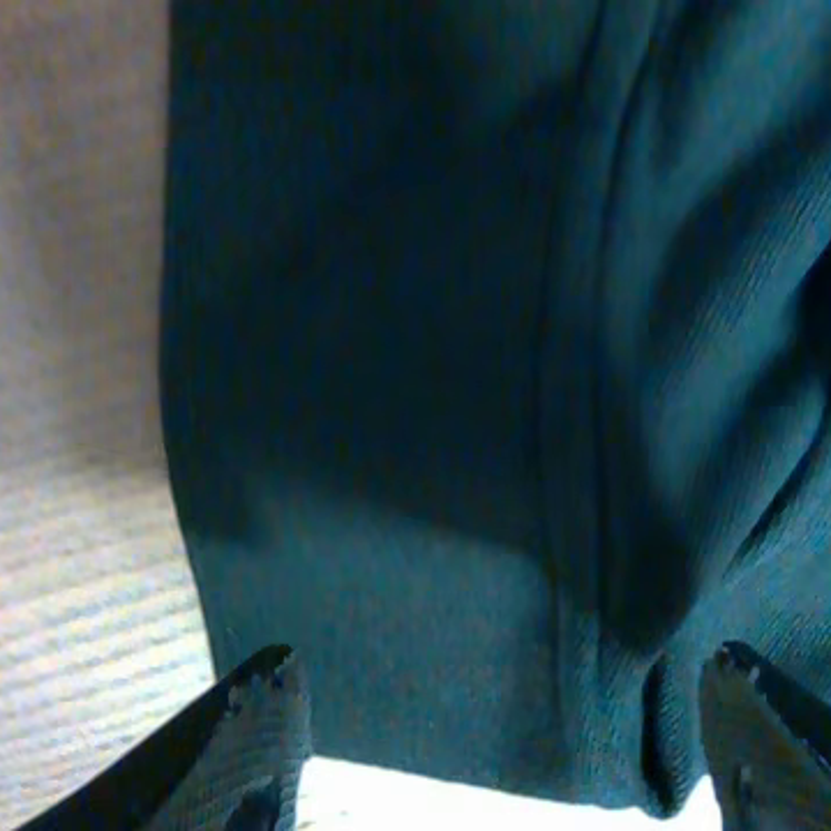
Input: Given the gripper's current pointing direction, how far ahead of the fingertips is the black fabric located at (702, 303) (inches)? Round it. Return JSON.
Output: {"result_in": 2}
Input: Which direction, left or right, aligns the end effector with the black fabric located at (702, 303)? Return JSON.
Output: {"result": "right"}
